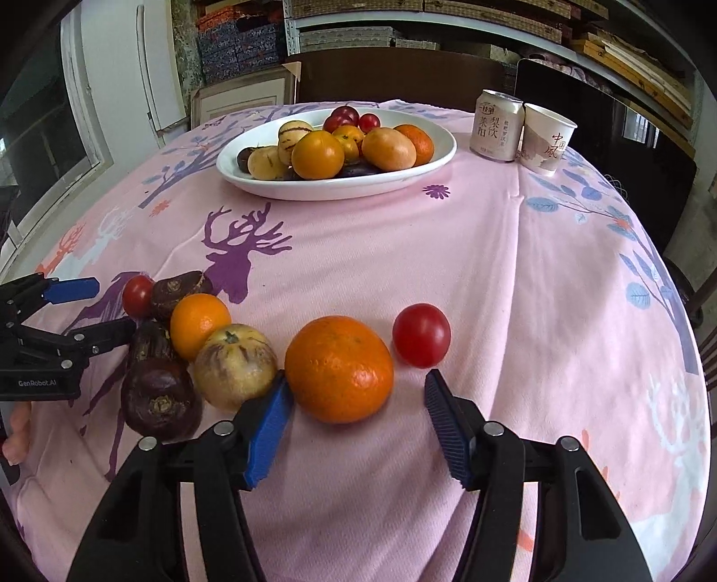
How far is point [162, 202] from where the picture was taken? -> Depth: 25.6 cm.
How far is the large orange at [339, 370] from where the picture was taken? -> Depth: 9.7 cm.
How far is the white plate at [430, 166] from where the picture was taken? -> Depth: 19.5 cm.
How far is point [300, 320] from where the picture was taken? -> Depth: 15.2 cm.
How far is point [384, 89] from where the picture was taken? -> Depth: 83.8 cm.
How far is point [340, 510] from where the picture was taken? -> Depth: 9.2 cm.
